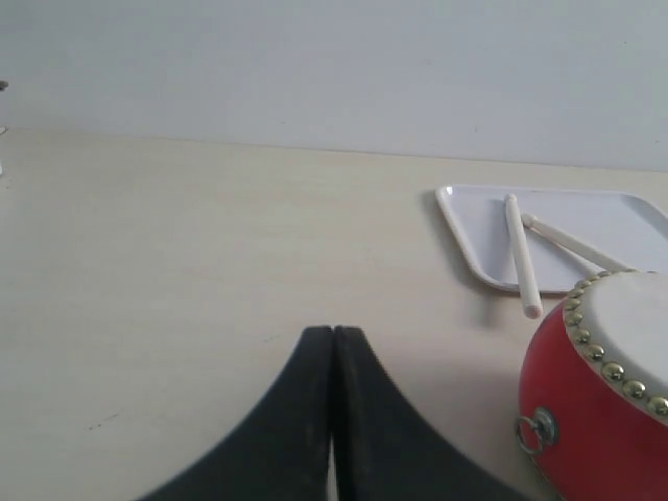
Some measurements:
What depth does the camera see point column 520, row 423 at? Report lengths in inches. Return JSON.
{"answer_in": 11.2}
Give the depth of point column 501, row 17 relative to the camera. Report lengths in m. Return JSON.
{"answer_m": 0.607}
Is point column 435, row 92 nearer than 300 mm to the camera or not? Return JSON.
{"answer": false}
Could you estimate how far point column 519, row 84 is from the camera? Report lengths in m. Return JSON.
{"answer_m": 0.650}
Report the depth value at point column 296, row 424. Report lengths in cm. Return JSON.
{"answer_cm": 7.6}
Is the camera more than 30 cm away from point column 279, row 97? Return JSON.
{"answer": true}
